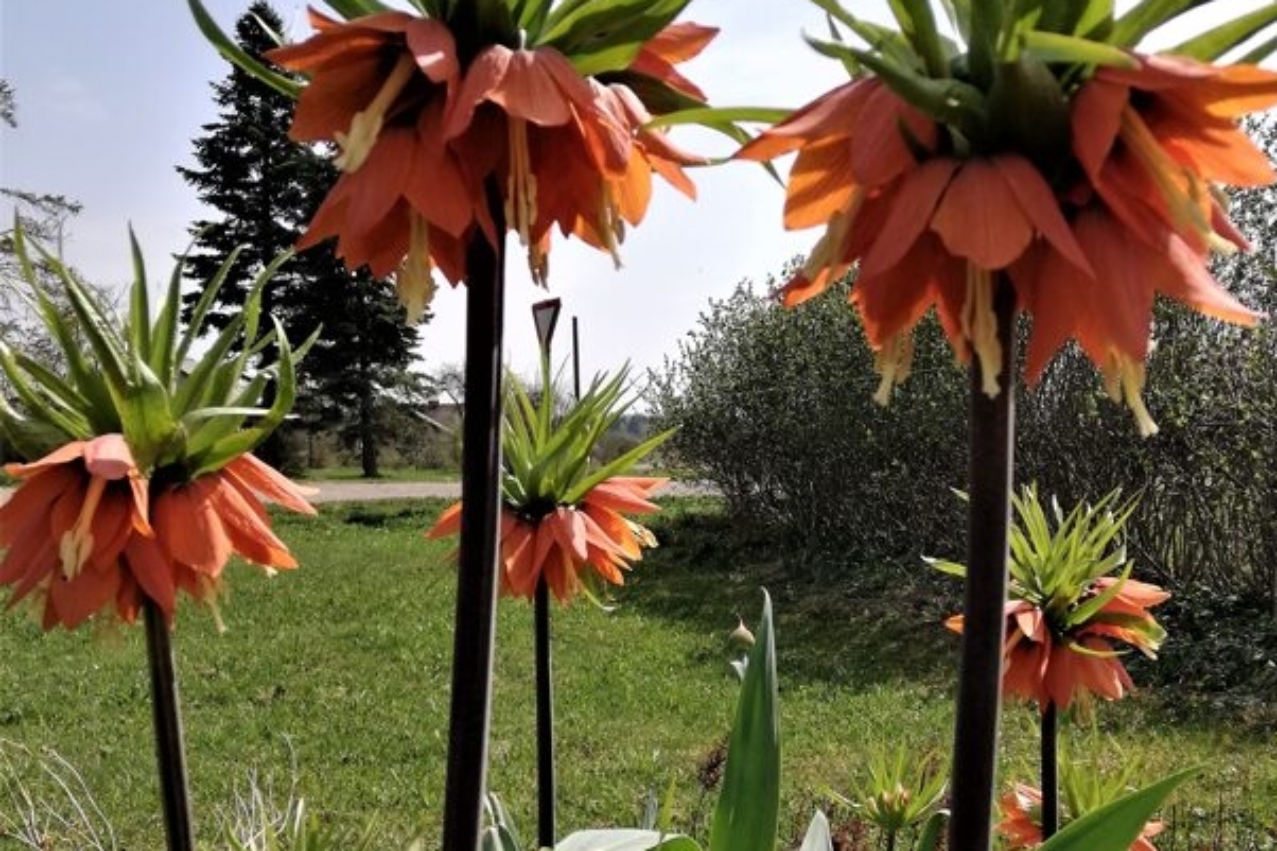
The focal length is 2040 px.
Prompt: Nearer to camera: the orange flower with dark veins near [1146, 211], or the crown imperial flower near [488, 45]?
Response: The orange flower with dark veins

